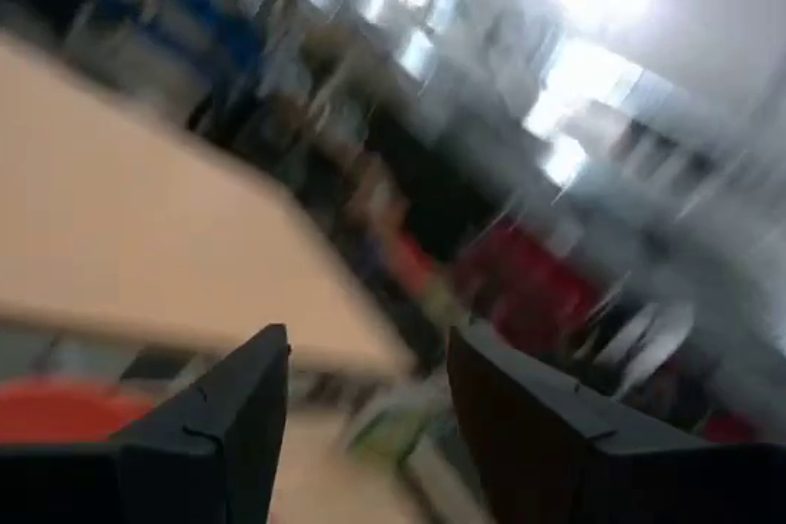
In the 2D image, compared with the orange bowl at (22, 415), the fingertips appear higher.
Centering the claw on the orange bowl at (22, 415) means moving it 21.8 centimetres left and 14.5 centimetres down.
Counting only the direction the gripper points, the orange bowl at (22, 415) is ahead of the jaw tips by 16.2 centimetres.
